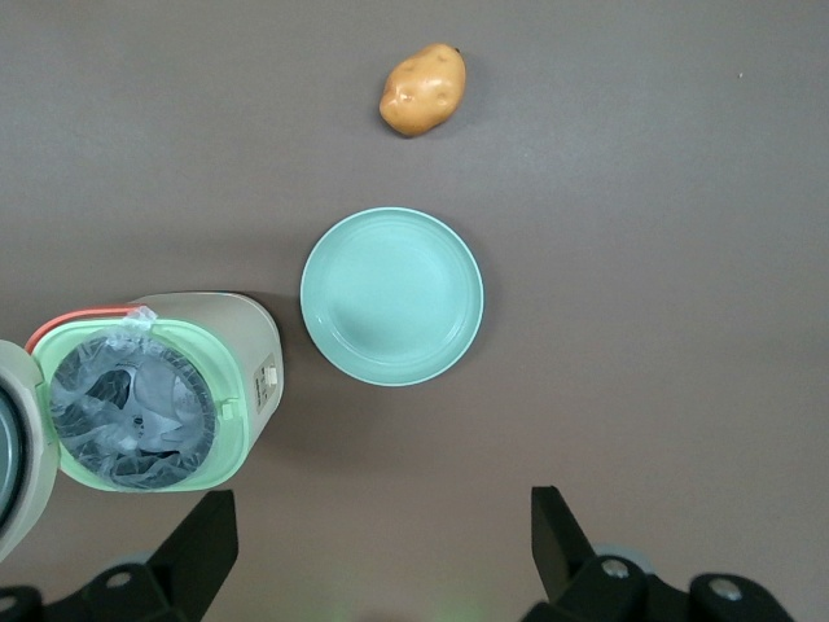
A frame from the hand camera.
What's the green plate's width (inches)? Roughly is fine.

Looks like 8 inches.

